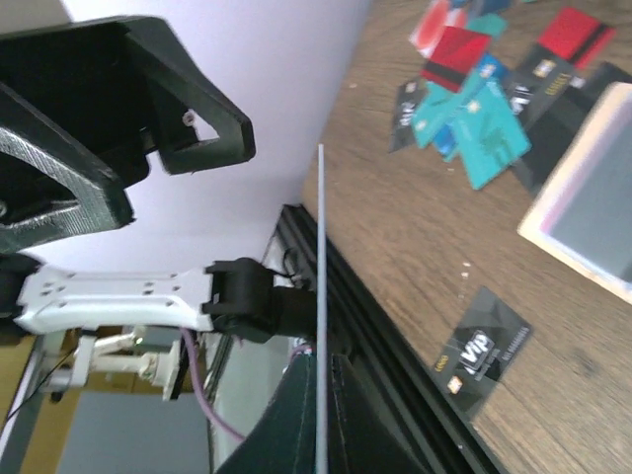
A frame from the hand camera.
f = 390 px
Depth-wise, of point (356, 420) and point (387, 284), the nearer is point (356, 420).
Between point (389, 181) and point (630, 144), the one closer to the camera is point (630, 144).
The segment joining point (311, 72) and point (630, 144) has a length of 54.6 centimetres.
